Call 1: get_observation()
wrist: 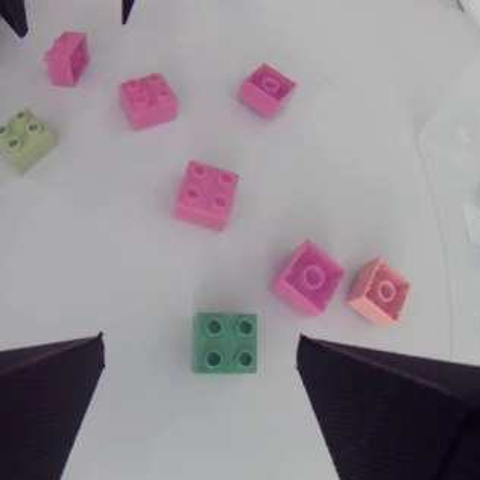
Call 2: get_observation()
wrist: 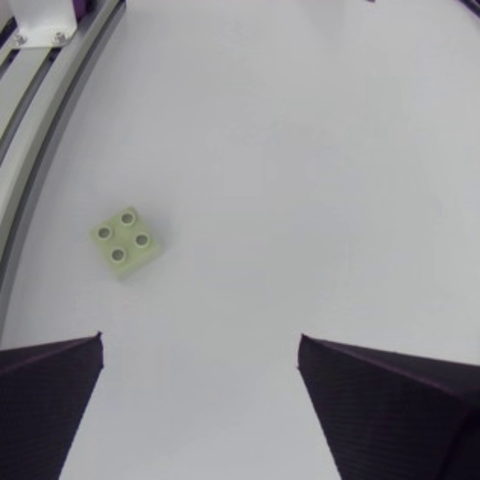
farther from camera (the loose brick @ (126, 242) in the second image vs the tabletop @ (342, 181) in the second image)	The tabletop.
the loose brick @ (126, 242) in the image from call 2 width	3.0 cm.
